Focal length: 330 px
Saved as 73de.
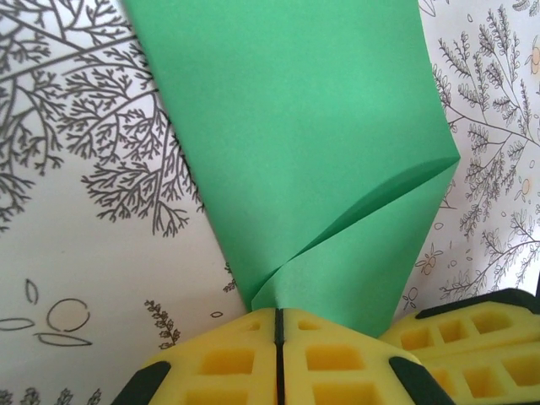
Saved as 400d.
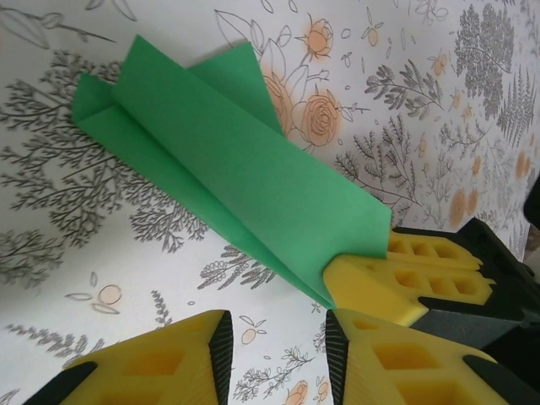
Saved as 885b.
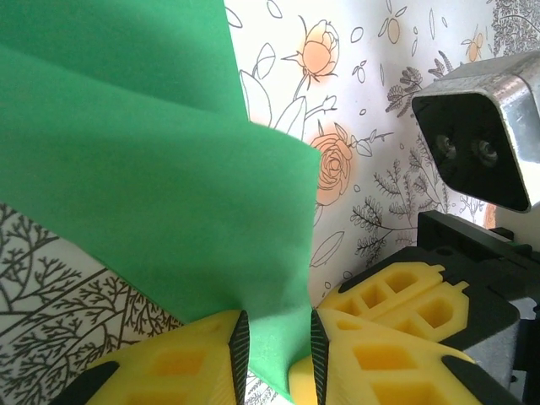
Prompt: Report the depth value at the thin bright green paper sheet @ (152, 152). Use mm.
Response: About 71 millimetres.

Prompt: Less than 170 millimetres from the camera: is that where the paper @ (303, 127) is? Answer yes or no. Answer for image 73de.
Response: Yes.

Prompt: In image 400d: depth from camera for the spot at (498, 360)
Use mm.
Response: About 135 millimetres.

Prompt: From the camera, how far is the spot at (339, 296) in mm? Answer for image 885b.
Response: About 127 millimetres.

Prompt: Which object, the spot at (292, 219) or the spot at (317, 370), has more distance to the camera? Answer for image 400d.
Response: The spot at (317, 370).

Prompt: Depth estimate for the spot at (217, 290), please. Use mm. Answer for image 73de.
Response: About 85 millimetres.

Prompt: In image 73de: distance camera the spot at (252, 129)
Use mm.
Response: About 84 millimetres.

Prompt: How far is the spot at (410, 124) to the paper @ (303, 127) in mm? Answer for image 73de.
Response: About 49 millimetres.

